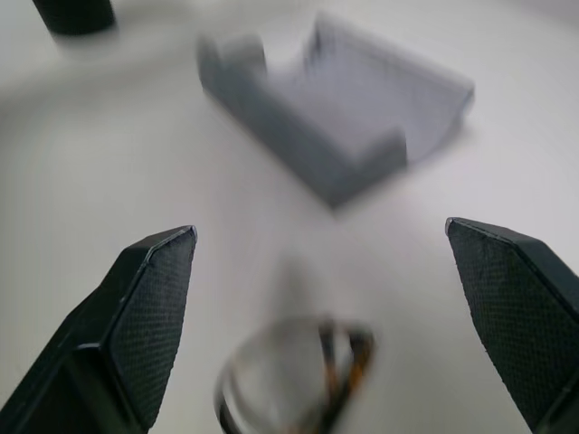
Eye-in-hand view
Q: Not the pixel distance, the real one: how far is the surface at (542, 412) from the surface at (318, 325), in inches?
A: approx 3.6 inches
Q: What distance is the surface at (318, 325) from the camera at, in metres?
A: Maybe 0.148 metres.
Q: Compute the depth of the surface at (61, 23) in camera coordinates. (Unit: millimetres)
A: Close to 321 millimetres.
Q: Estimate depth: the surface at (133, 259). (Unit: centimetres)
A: That's 7.1 centimetres.
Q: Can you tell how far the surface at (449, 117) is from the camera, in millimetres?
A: It's about 251 millimetres away.
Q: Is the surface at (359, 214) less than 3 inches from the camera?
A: Nope
